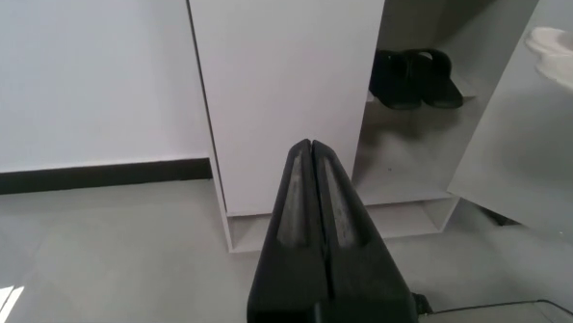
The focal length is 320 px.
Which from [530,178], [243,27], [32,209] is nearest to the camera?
[243,27]

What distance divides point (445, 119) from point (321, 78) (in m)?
0.318

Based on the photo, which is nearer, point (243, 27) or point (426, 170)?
point (243, 27)

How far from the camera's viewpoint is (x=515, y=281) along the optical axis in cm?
58.4

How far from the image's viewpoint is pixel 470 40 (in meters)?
0.503

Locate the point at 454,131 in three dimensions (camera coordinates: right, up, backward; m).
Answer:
(0.296, 0.053, -0.552)

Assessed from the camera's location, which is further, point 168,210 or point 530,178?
point 168,210

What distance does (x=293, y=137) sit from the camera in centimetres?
44.6

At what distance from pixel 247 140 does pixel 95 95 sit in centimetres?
37.6

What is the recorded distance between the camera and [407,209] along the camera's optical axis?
693 mm

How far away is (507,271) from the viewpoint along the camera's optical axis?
0.598 m

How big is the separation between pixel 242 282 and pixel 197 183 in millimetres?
275

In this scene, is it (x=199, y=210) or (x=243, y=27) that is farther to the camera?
(x=199, y=210)

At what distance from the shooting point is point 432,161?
630 millimetres

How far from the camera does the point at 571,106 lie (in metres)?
0.402

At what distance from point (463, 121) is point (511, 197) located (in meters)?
0.146

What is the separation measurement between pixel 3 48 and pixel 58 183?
322mm

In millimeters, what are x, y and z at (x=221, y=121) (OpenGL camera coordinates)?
(-87, 52, -417)

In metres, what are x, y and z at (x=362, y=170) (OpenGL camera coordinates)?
(0.155, -0.018, -0.639)

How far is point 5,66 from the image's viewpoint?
1.818 ft

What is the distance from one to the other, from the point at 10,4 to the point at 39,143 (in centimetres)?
29.2

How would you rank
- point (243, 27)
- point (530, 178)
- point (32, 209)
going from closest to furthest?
point (243, 27) → point (530, 178) → point (32, 209)

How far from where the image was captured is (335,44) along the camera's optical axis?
363mm
